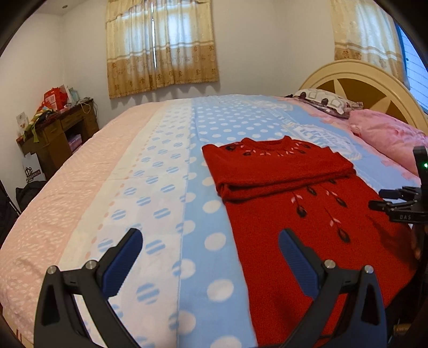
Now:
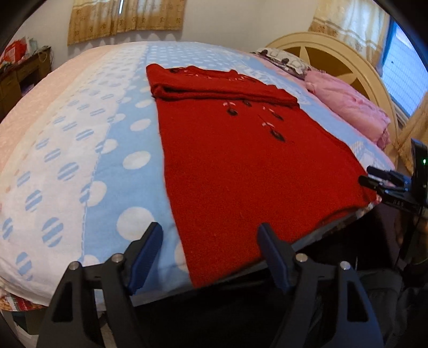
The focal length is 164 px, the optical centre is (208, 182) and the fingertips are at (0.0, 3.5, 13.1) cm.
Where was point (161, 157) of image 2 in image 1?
[245, 291]
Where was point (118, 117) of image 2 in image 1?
[187, 225]
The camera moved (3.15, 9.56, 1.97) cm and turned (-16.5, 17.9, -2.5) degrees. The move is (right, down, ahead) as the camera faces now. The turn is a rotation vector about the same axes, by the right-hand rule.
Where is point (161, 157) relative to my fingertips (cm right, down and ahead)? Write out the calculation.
In image 1: (245, 291)
Lens distortion: too large to triangulate
Estimated depth ≈ 16.8 cm
Right of the camera ≈ -5.0 cm
Down from the camera ≈ -2.7 cm
From the fingertips = (right, down, depth) - fingertips = (-5.0, -2.7, 16.8) - (0.0, 3.5, 13.1) = (-5.0, -6.2, 3.7) cm
Would closing now pinch that exact spot? no
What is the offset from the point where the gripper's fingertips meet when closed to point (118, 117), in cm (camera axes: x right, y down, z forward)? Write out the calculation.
In image 1: (187, 225)
Lens distortion: too large to triangulate
Estimated depth ≈ 21.1 cm
Right of the camera ≈ -14.0 cm
Down from the camera ≈ -10.1 cm
From the fingertips = (right, down, depth) - fingertips = (-14.0, -10.1, 21.1) - (0.0, 3.5, 13.1) = (-14.0, -13.6, 8.0) cm
Would closing now pinch that exact spot? no
